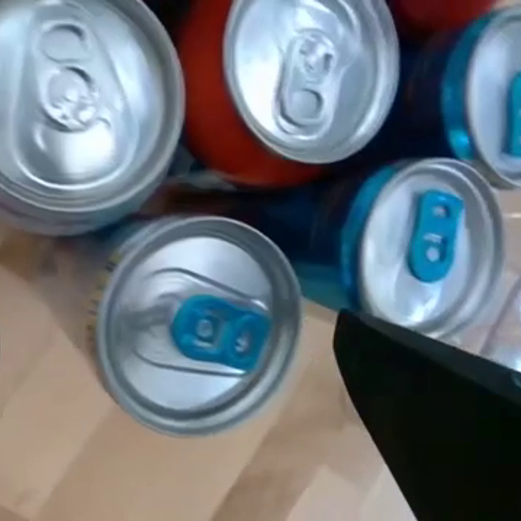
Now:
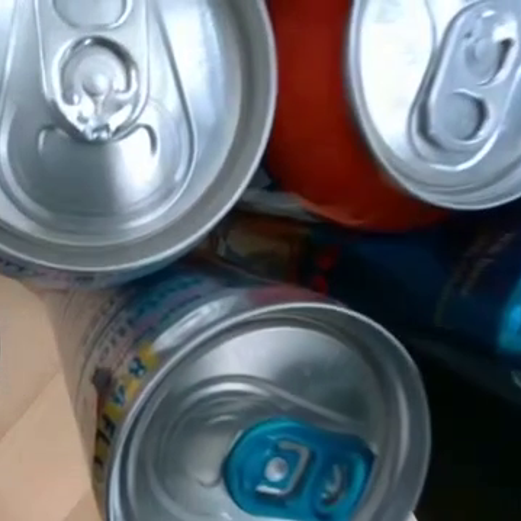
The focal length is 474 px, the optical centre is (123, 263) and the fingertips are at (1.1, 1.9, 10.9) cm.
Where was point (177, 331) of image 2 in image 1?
[131, 241]
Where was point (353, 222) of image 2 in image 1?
[254, 183]
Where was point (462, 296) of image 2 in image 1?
[322, 226]
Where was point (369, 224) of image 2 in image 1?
[264, 183]
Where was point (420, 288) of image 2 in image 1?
[302, 224]
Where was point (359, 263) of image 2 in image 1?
[265, 219]
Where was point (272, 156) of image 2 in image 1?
[191, 140]
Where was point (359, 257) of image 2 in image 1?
[265, 216]
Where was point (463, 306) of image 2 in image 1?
[326, 231]
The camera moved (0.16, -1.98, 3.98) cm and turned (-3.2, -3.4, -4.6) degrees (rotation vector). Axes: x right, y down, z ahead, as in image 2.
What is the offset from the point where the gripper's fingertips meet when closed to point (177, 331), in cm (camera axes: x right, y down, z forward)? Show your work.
Match in image 1: (131, 241)
Lens distortion: small
With the camera's turn undone = (131, 241) rotated by (3.2, 3.4, 4.6) degrees = (162, 216)
Disparity in y = 216 - 331 = -115 px
Pixels from centre = 216 - 263 = -47 px
Depth = (focal length * move down - pixels from centre * move ahead) / disparity = (474 * (-1.98) - (-47) * 3.98) / (-115) = (-938.52 - (-187.06)) / (-115) = -751.46 / (-115) = 6.5 cm
Right of the camera = (x - centre x) * depth / focal length = (177 - 123) * 6.5 / 474 = 0.7 cm
Down from the camera = (y - centre y) * depth / focal length = (331 - 263) * 6.5 / 474 = 0.9 cm
From the fingertips = (right, down, depth) - fingertips = (0.7, 0.9, 6.5) - (1.1, 1.9, 10.9) = (-0.4, -1.0, -4.4) cm
Is that point where the fingertips would close? no
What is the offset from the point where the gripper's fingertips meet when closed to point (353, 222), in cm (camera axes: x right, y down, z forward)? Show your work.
Match in image 1: (254, 183)
Lens distortion: small
With the camera's turn undone = (254, 183) rotated by (3.2, 3.4, 4.6) degrees = (294, 166)
Disparity in x = 294 - 353 = -59 px
Pixels from centre = 294 - 123 = 171 px
Depth = (focal length * move right - pixels from centre * move ahead) / disparity = (474 * 0.16 - 171 * 3.98) / (-59) = (75.84 - 680.58) / (-59) = -604.74 / (-59) = 10.2 cm
Right of the camera = (x - centre x) * depth / focal length = (353 - 123) * 10.2 / 474 = 4.9 cm
Down from the camera = (y - centre y) * depth / focal length = (222 - 263) * 10.2 / 474 = -0.9 cm
From the fingertips = (right, down, depth) - fingertips = (4.9, -0.9, 10.2) - (1.1, 1.9, 10.9) = (3.8, -2.8, -0.7) cm
Is that point where the fingertips would close? no
